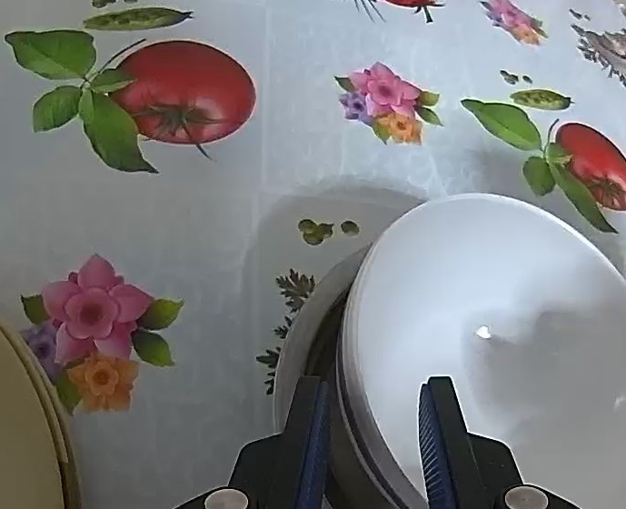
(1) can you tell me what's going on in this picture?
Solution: a gripper's two dark jaws are positioned around the rim of a shiny white bowl that sits tilted in a stack on a patterned tablecloth, with a yellowish round item at the left edge.
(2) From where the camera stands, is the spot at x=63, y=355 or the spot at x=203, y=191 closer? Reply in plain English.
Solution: Looking at the spot at x=63, y=355 and the spot at x=203, y=191, what sits nearer the lens is the spot at x=63, y=355.
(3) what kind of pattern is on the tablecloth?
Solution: it's printed with tomatoes, green leaves, pea pods and pink and orange flowers.
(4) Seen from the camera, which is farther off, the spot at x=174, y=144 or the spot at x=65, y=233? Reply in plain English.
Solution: Of the spot at x=174, y=144 and the spot at x=65, y=233, the one farther from the camera is the spot at x=174, y=144.
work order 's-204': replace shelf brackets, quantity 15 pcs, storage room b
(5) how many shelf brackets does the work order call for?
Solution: it calls for 15 pcs.
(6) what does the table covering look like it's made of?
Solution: it looks like a plastic or vinyl sheet.
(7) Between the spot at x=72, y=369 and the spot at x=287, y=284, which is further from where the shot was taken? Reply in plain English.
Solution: Seen from the camera, of the spot at x=287, y=284 and the spot at x=72, y=369 the further one is the spot at x=287, y=284.
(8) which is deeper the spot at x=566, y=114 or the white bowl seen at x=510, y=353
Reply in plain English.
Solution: In terms of distance to the camera, between the spot at x=566, y=114 and the white bowl seen at x=510, y=353 the larger belongs to the spot at x=566, y=114.
